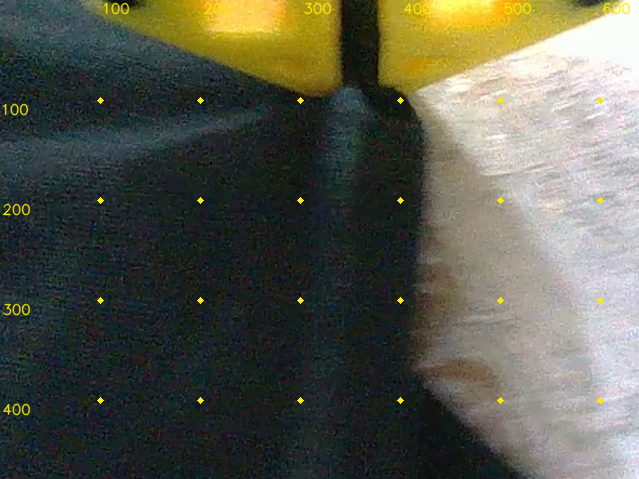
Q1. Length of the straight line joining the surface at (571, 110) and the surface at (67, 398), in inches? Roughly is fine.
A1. Around 3 inches

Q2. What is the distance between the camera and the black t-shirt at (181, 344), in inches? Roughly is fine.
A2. Around 3 inches

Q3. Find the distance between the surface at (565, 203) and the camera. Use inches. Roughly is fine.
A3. Around 3 inches

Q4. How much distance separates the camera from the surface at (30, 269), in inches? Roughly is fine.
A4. Around 3 inches

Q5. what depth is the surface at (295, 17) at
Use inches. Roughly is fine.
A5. Around 3 inches

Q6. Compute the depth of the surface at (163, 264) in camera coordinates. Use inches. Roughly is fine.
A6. Around 3 inches

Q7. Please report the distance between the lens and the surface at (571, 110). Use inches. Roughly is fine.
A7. Around 3 inches

